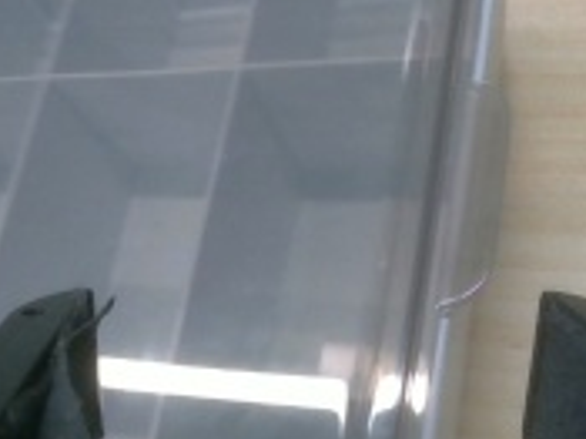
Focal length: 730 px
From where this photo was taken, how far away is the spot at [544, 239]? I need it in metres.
0.204 metres from the camera.
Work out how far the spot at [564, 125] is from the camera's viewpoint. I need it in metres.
0.213 metres.
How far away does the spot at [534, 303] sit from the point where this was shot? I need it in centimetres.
Estimated at 20.0 centimetres.
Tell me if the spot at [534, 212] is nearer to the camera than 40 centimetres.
yes
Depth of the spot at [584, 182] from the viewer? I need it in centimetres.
The depth is 20.6 centimetres.
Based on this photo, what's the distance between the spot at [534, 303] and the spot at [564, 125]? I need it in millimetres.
Around 52 millimetres, point to point.
